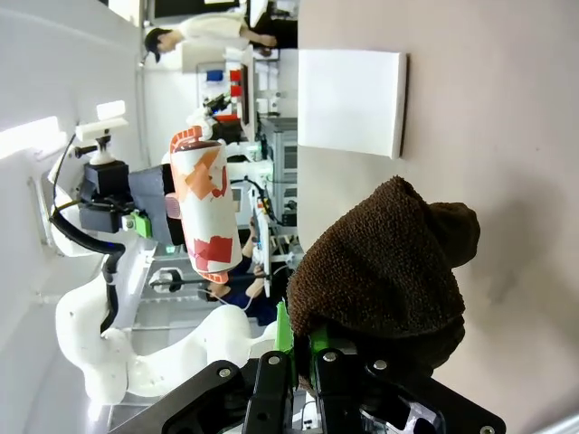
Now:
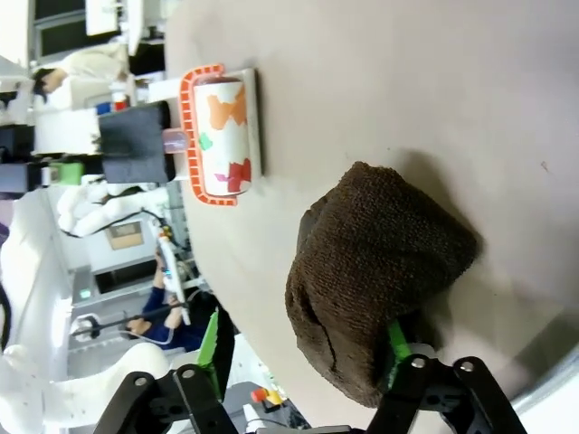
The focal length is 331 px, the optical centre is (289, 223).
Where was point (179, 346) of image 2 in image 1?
[254, 316]
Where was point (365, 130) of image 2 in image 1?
[517, 126]
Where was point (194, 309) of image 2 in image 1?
[275, 283]
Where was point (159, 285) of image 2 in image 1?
[248, 254]
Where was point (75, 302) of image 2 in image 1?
[158, 255]
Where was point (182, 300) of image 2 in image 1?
[267, 272]
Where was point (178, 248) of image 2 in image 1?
[273, 221]
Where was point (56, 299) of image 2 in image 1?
[140, 250]
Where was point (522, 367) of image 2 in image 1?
out of view
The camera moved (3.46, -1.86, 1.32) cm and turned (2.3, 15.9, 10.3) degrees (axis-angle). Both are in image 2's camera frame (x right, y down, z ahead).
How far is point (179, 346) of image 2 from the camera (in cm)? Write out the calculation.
Same point in image 1: (254, 316)
Lens distortion: too large to triangulate
Depth by eye ≈ 239.1 cm
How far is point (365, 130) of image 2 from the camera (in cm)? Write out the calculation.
Same point in image 1: (517, 126)
Lens distortion: too large to triangulate
Depth by eye ≈ 18.7 cm
